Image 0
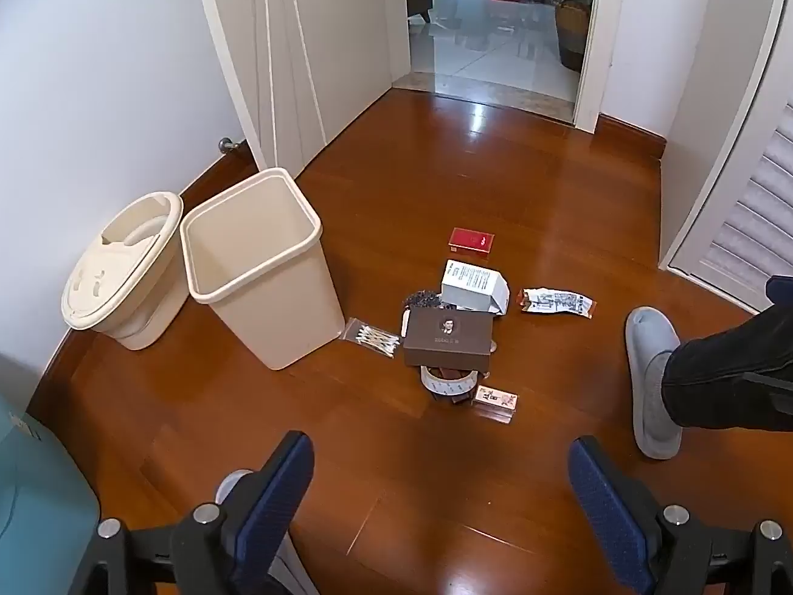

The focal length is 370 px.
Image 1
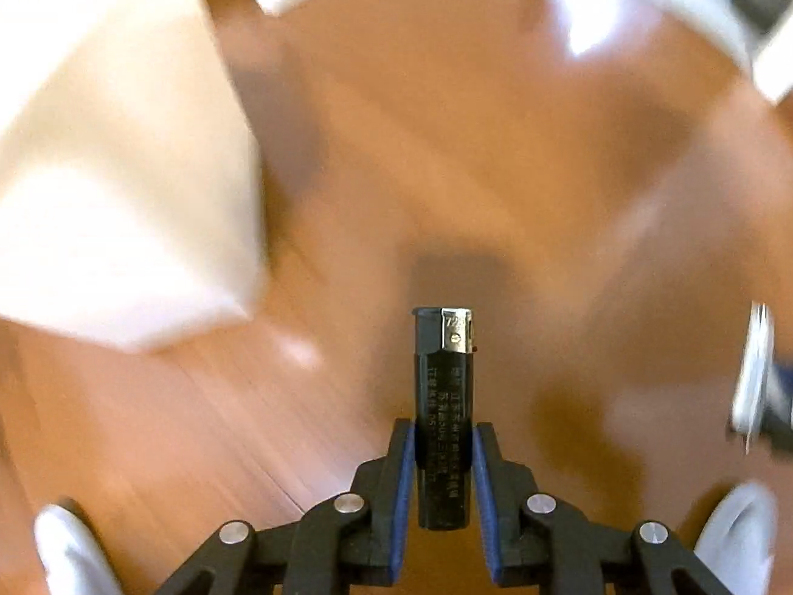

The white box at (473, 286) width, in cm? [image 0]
7.3
